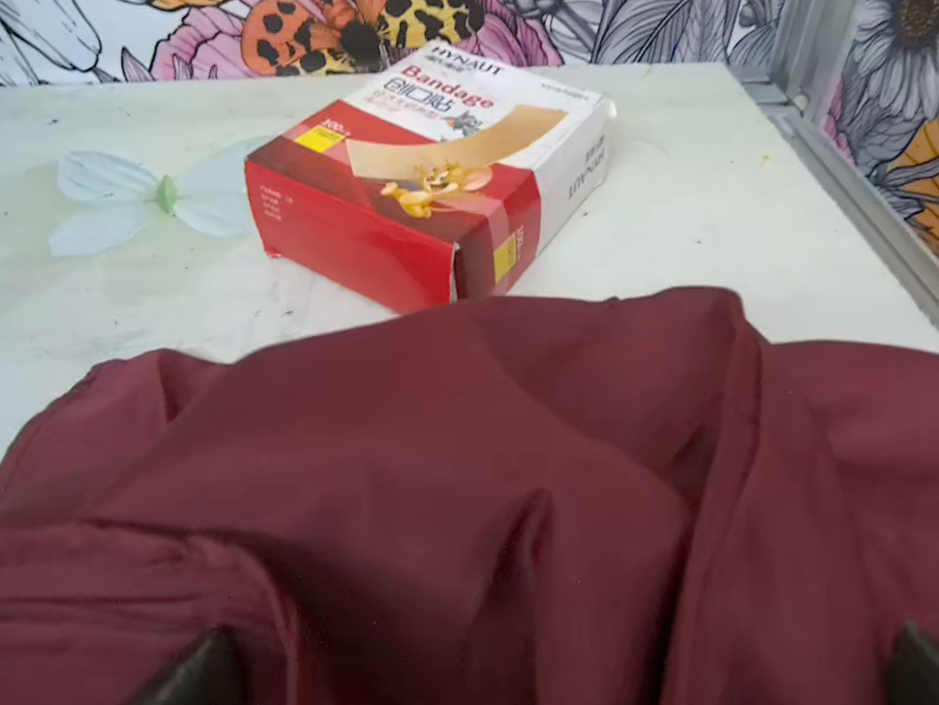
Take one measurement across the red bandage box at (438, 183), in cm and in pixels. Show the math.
Physical span ≈ 15.1 cm
Edge pixels: (305, 265), (591, 92)
Span in the image = sqrt((591 - 305)^2 + (265 - 92)^2) = 334 px
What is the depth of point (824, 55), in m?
0.47
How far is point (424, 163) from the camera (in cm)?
26.7
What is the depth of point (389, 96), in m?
0.30
